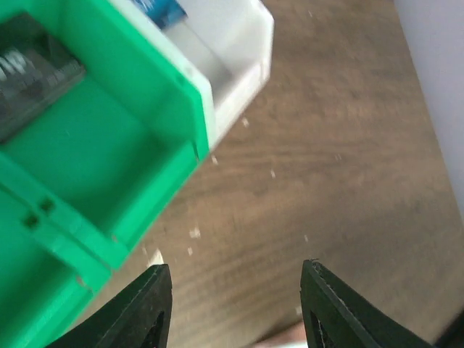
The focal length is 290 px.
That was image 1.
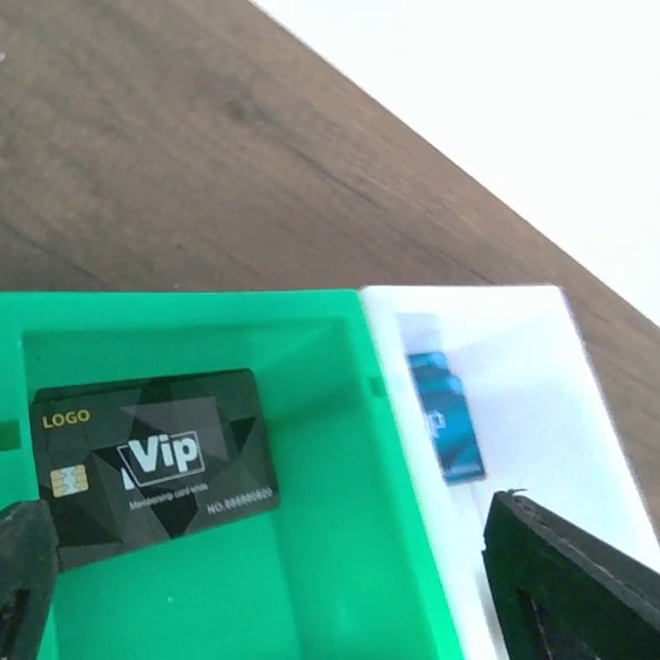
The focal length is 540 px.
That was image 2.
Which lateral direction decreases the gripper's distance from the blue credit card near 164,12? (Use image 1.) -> left
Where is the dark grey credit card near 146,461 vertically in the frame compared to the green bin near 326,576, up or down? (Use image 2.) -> up
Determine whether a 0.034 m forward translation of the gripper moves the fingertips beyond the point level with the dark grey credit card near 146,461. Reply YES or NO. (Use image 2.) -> NO
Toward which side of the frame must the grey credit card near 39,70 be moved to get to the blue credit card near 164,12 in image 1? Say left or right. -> right
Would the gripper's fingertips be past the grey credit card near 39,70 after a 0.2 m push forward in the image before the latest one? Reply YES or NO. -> YES
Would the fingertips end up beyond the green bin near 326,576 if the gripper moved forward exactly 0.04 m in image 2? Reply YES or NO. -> NO
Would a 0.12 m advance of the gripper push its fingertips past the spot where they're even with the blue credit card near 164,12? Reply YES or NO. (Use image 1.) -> NO
